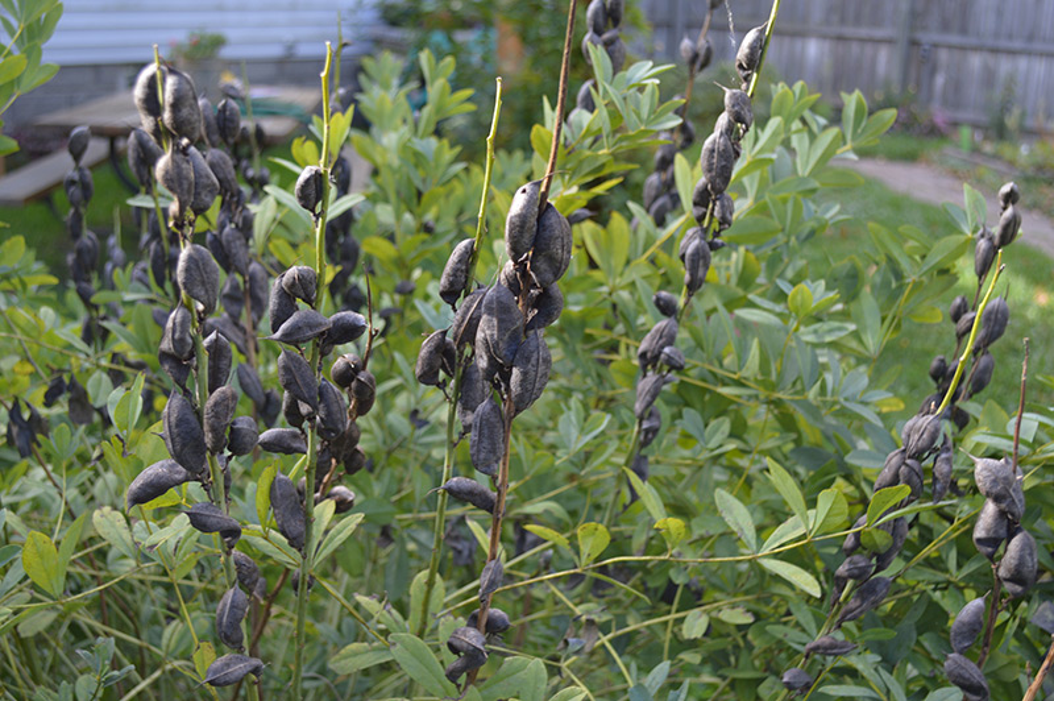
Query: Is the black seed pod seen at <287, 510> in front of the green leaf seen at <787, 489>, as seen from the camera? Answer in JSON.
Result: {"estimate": true}
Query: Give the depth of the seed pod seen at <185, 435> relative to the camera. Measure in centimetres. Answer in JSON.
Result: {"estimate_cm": 79.7}
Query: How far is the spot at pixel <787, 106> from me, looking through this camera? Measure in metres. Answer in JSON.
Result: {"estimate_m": 1.220}
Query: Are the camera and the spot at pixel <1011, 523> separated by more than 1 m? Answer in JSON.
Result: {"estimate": false}
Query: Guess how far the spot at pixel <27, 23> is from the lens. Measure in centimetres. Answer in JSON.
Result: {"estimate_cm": 111.7}
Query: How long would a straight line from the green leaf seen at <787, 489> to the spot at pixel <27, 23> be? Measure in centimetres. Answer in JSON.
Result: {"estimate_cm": 67.2}
